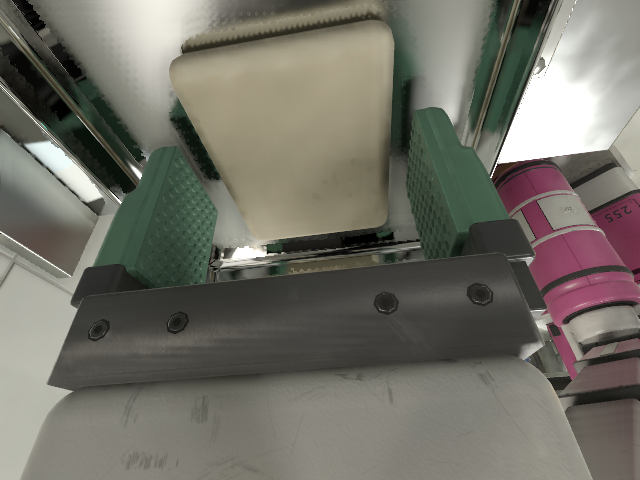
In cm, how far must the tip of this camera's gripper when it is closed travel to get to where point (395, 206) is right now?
6.0

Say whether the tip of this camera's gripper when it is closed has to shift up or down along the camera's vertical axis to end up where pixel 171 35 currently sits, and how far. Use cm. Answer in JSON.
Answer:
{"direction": "up", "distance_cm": 3.3}

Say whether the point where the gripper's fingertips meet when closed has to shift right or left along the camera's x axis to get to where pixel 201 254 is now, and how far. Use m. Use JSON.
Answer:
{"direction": "left", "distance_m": 0.038}

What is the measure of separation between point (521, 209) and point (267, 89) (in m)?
1.188

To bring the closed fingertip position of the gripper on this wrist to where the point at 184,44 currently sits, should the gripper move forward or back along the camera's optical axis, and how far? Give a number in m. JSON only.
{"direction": "back", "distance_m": 0.029}

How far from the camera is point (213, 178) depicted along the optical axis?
14.4 cm

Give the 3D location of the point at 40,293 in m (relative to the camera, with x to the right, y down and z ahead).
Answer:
(-0.334, 0.064, 0.386)

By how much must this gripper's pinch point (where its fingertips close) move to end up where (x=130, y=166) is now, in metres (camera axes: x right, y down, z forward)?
(-0.072, -0.002, 0.007)

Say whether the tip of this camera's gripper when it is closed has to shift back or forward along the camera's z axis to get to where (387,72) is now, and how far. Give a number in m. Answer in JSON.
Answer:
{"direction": "back", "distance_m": 0.032}

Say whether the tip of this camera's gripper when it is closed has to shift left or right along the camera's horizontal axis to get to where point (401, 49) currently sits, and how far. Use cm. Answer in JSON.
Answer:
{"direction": "right", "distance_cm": 3.3}

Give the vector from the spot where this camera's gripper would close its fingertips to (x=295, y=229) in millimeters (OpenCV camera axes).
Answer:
(-4, 24, 26)

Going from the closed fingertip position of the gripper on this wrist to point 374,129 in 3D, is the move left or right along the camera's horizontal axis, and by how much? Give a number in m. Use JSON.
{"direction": "right", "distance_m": 0.026}

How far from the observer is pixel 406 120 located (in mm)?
124

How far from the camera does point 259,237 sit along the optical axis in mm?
158

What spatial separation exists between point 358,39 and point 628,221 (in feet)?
4.595

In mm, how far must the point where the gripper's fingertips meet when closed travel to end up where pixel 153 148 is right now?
60

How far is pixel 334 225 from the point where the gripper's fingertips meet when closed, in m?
0.036

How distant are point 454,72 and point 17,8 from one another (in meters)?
0.131

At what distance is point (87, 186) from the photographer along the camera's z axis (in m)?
0.418

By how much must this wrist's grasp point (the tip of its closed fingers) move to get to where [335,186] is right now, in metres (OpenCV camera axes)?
(0.014, 0.007, 0.004)
